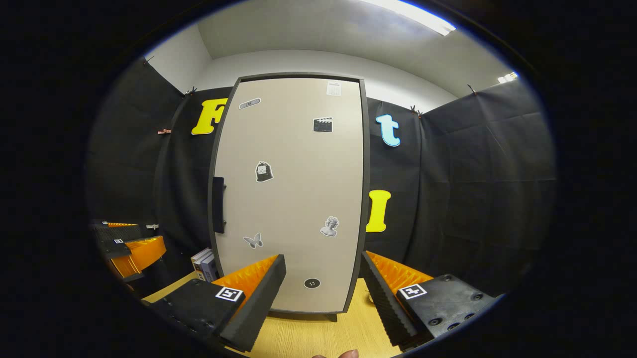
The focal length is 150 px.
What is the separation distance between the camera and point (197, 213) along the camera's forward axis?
1.955ft

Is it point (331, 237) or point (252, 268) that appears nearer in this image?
point (252, 268)

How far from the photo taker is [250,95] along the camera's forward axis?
10.15 inches

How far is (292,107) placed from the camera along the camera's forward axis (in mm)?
265

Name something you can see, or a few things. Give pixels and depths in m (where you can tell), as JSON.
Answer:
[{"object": "tall beige cabinet", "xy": [294, 199], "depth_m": 0.278}, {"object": "wooden table", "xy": [318, 338]}, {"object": "black vertical handle", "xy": [218, 205], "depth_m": 0.261}]

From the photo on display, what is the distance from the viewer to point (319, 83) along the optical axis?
0.848ft

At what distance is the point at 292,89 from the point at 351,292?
1.895 feet

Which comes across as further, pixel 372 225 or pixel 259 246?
pixel 372 225

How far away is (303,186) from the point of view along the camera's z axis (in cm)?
27.6

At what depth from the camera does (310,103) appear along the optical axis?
26.4 centimetres

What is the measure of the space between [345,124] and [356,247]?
28.2 cm

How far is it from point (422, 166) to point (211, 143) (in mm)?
1175

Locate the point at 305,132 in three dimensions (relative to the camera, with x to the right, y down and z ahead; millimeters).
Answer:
(-26, -129, 269)

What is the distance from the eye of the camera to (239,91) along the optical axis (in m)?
0.25

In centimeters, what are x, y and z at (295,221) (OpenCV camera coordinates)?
(-4.5, 6.5, 28.1)

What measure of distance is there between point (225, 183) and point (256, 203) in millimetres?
87

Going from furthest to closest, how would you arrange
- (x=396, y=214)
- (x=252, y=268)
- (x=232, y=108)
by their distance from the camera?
(x=396, y=214) > (x=232, y=108) > (x=252, y=268)

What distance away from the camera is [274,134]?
0.27m
